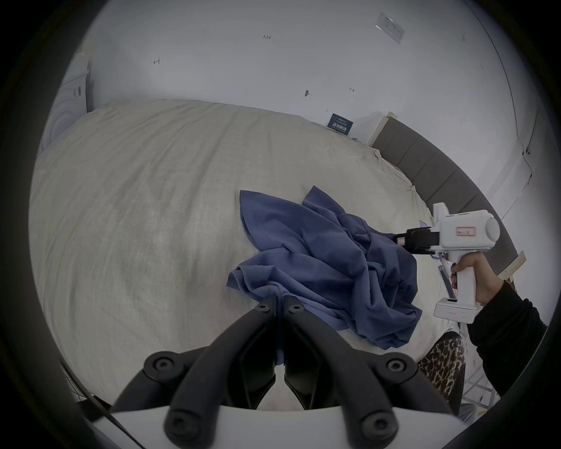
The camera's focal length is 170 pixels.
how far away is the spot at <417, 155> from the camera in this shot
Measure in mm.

approx. 646mm

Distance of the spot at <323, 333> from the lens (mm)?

approx. 65mm

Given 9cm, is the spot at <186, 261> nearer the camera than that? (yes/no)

no

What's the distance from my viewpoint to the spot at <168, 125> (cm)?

approx. 39.0cm

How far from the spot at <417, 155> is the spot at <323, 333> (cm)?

approx. 102.2cm

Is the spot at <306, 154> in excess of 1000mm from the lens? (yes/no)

no

